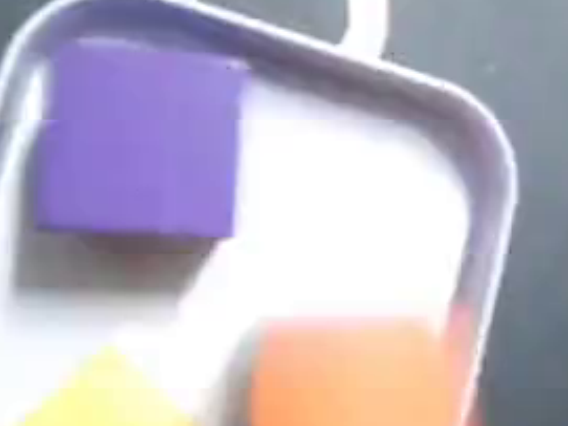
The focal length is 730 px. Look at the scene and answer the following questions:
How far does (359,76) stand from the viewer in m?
0.11

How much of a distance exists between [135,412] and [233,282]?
22mm

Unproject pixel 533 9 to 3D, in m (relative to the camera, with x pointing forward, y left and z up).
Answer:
(0.117, -0.041, 0.034)

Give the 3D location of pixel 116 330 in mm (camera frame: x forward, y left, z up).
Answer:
(109, 24, -17)

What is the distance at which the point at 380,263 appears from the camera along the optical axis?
115 mm

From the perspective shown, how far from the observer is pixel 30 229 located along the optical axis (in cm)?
10.7

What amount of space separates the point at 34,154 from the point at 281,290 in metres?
0.04

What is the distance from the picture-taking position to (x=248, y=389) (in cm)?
11.3

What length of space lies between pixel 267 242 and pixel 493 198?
36mm

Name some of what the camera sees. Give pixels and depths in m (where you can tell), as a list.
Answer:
- blurred orange block (348, 408)
- tray (330, 187): 0.113 m
- purple-blue block (139, 139): 0.092 m

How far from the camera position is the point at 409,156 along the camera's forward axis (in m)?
0.12

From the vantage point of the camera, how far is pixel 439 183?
11.6 centimetres

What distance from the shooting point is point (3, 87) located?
0.320ft

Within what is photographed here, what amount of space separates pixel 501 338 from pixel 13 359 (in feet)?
0.24

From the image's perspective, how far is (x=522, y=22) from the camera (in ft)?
0.38
